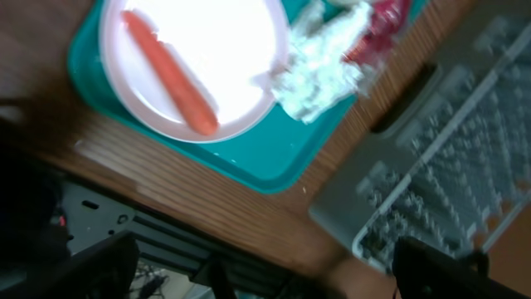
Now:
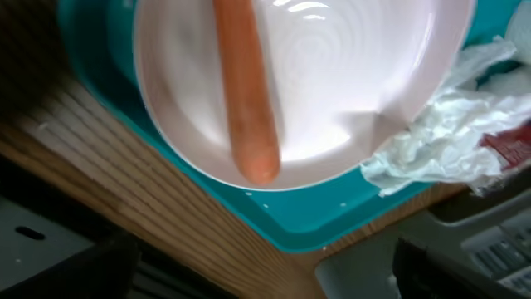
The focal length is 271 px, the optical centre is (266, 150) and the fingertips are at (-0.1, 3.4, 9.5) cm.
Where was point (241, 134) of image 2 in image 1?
[181, 104]
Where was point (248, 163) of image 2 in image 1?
[194, 121]
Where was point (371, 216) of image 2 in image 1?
[316, 144]
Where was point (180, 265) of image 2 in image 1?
[198, 230]
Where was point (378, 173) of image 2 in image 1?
[301, 111]
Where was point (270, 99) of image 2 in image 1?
[191, 81]
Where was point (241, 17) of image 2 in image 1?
[154, 44]
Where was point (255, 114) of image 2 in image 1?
[182, 88]
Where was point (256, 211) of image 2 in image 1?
[230, 166]
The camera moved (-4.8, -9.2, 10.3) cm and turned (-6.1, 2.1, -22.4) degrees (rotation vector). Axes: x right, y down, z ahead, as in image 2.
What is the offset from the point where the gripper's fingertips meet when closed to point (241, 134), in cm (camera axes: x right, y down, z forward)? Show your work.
In image 1: (181, 104)
Lens distortion: small
With the camera's turn undone = (181, 104) rotated by (6.1, -2.1, 22.4) degrees = (198, 41)
Disparity in y = 41 - 134 = -93 px
Pixels from centre = 41 - 150 = -109 px
Depth = (focal length * move down - pixels from centre * move ahead) / disparity = (271 * (-9.2) - (-109) * 10.3) / (-93) = (-2493.2 - (-1122.7)) / (-93) = -1370.5 / (-93) = 14.7 cm
Right of the camera = (x - centre x) * depth / focal length = (241 - 266) * 14.7 / 271 = -1.4 cm
Down from the camera = (y - centre y) * depth / focal length = (134 - 150) * 14.7 / 271 = -0.9 cm
From the fingertips = (right, down, depth) - fingertips = (-1.4, -0.9, 14.7) - (-0.1, 3.4, 9.5) = (-1.3, -4.3, 5.2) cm
Between the fingers? no
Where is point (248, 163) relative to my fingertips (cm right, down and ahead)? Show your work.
In image 1: (194, 121)
Lens distortion: small
With the camera's turn undone = (194, 121) rotated by (6.1, -2.1, 22.4) degrees = (205, 63)
Disparity in y = 63 - 163 = -100 px
Pixels from centre = 63 - 150 = -87 px
Depth = (focal length * move down - pixels from centre * move ahead) / disparity = (271 * (-9.2) - (-87) * 10.3) / (-100) = (-2493.2 - (-896.1)) / (-100) = -1597.1 / (-100) = 16.0 cm
Right of the camera = (x - centre x) * depth / focal length = (248 - 266) * 16.0 / 271 = -1.1 cm
Down from the camera = (y - centre y) * depth / focal length = (163 - 150) * 16.0 / 271 = 0.8 cm
From the fingertips = (right, down, depth) - fingertips = (-1.1, 0.8, 16.0) - (-0.1, 3.4, 9.5) = (-1.0, -2.6, 6.5) cm
Between the fingers? no
